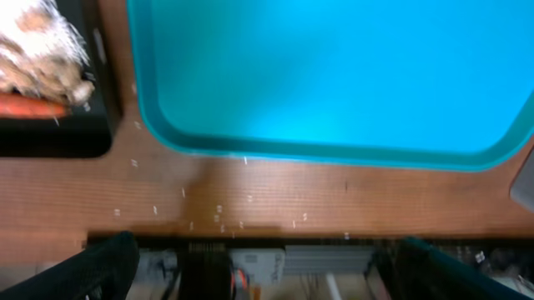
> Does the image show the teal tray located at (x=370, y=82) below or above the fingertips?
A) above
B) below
A
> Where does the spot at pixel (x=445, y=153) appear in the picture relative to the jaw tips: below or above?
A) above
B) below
A
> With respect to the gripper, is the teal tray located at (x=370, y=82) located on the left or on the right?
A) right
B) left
A
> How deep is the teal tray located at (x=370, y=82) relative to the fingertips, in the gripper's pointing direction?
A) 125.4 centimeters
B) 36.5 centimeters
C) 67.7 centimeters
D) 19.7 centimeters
D
